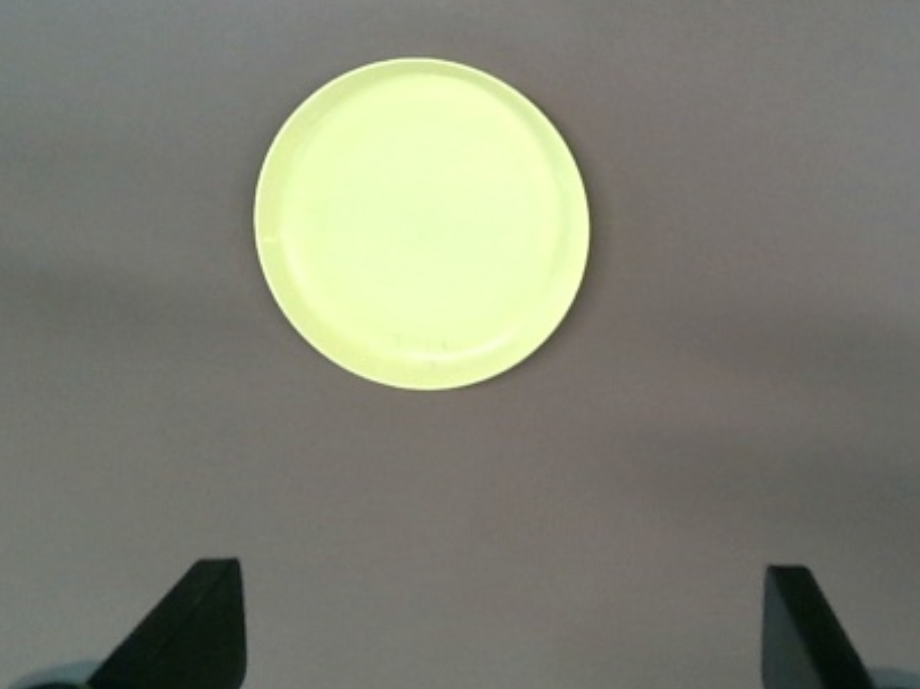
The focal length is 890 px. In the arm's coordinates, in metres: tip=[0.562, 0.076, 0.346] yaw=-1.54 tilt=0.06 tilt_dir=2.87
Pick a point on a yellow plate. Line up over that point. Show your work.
Yellow plate: at (421, 199)
Going straight down, the gripper lands at: (558, 263)
Error right in the image ≈ -0.077 m
Error up in the image ≈ 0.037 m
Image right, in the arm's axes = (cos(yaw), sin(yaw)) = (cos(-1.54), sin(-1.54)) = (0.031, -1.000)
Image up, in the arm's axes = (-sin(yaw), cos(yaw)) = (1.000, 0.031)
Move = error right * image right + error up * image up = -0.077 * (0.031, -1.000) + 0.037 * (1.000, 0.031) = (0.035, 0.078) m
Goal = tip + move = (0.562, 0.076) + (0.035, 0.078) = (0.597, 0.154) m
Length of the move = sqrt(0.035^2 + 0.078^2) = 0.085 m
Lined up before moving (within 0.02 m)? 0.085 >= 0.02, so no
